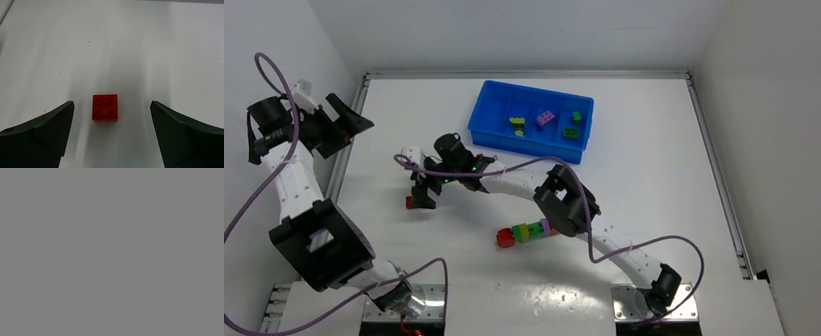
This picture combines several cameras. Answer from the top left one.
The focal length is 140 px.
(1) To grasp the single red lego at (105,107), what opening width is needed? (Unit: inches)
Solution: In reality, the single red lego at (105,107) is 1.2 in wide.
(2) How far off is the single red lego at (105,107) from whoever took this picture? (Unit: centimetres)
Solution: The depth of the single red lego at (105,107) is 16.7 cm.
